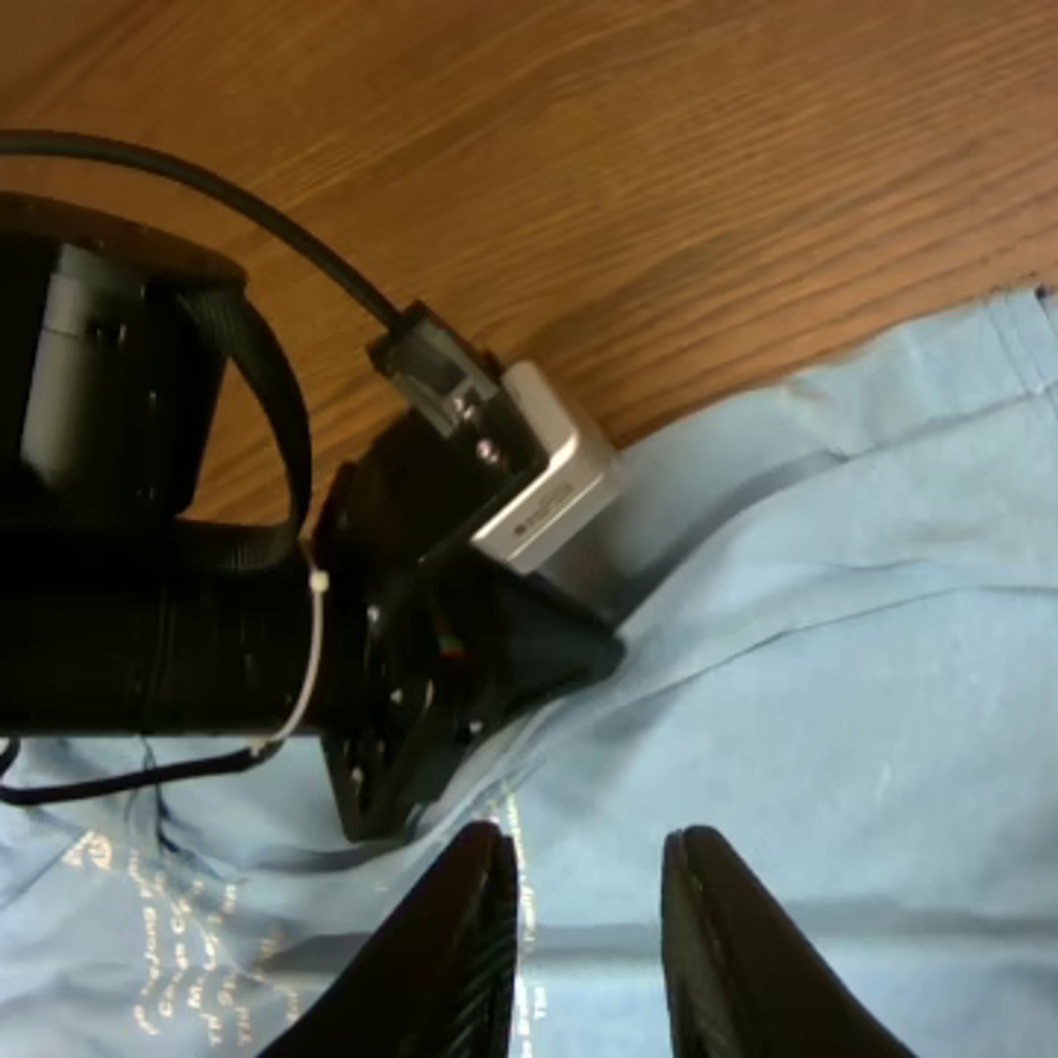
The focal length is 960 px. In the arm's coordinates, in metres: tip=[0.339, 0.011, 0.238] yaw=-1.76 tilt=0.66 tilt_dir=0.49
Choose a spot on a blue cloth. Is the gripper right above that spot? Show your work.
Blue cloth: pixel (903, 700)
Spot straight below the gripper: (910, 677)
Offset right in the image: about -0.003 m
Offset up in the image: about -0.008 m
Image right, in the arm's axes = (cos(yaw), sin(yaw)) = (cos(-1.76), sin(-1.76)) = (-0.188, -0.982)
Image up, in the arm's axes = (-sin(yaw), cos(yaw)) = (0.982, -0.188)
Move = offset right * image right + offset up * image up = -0.003 * (-0.188, -0.982) + (-0.008) * (0.982, -0.188) = (-0.007, 0.004) m
Target = tip + move = (0.339, 0.011) + (-0.007, 0.004) = (0.332, 0.015) m
Length of the move = sqrt((-0.007)^2 + 0.004^2) = 0.008 m
Lined up (within 0.02 m)? 0.008 < 0.02, so yes
